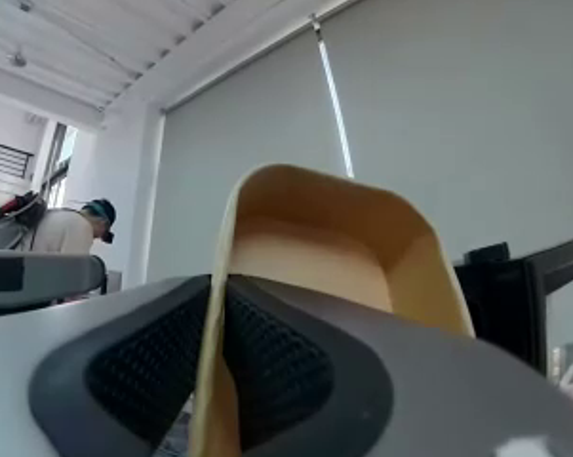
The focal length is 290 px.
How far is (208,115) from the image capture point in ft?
6.750

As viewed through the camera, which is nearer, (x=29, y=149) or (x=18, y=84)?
(x=18, y=84)

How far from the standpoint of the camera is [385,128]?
1338 mm

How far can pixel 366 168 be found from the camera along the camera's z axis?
4.590 feet

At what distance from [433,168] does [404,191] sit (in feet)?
0.519

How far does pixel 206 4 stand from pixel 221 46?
0.354 meters

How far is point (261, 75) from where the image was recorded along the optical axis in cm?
178.8

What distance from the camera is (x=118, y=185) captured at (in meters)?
2.409

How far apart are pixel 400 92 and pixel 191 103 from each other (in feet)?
5.598

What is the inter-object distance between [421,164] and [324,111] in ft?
1.999

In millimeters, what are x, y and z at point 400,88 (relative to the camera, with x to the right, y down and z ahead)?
(587, -644, 1288)

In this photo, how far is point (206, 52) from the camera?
5.876 ft

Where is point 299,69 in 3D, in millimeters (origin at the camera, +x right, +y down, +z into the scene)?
(115, -975, 1627)

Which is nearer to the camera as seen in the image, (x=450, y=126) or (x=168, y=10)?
(x=450, y=126)

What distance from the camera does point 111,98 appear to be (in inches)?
100.20

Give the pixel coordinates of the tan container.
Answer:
(337, 231)

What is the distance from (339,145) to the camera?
1.485 metres
